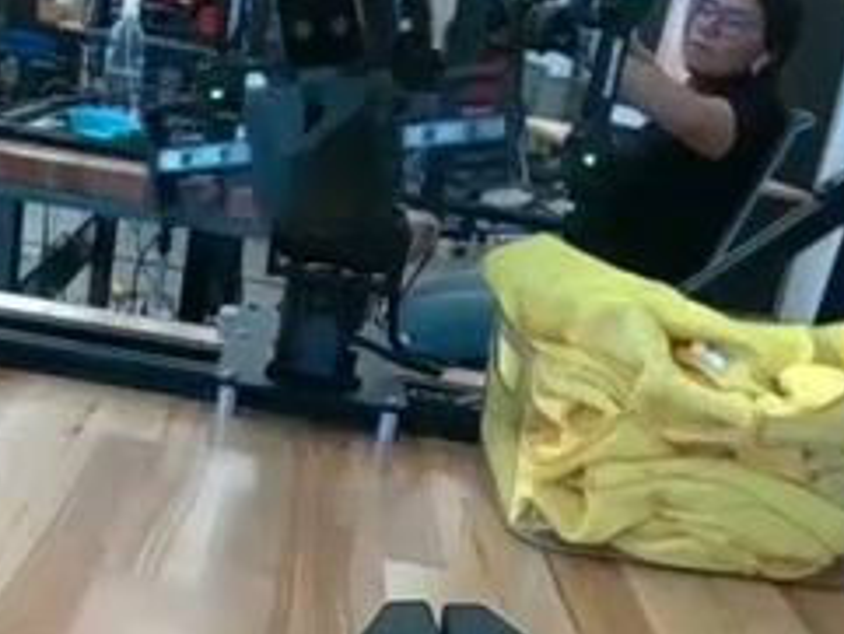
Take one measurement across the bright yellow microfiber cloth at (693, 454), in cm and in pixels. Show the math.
Real span ≈ 13.9 cm
Edge pixels: (665, 561), (731, 317)
Apparent span = √((731 − 665)² + (561 − 317)²) = 253 px
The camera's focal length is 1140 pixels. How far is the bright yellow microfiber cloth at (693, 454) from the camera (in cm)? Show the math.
Depth = focal length × real span ÷ apparent span = 1140 × 13.9 ÷ 253 = 62.6 cm
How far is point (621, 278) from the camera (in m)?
0.637
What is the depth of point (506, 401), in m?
0.666
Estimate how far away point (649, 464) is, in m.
0.607
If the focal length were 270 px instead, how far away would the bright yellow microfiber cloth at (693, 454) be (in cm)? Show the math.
Depth = focal length × real span ÷ apparent span = 270 × 13.9 ÷ 253 = 14.8 cm
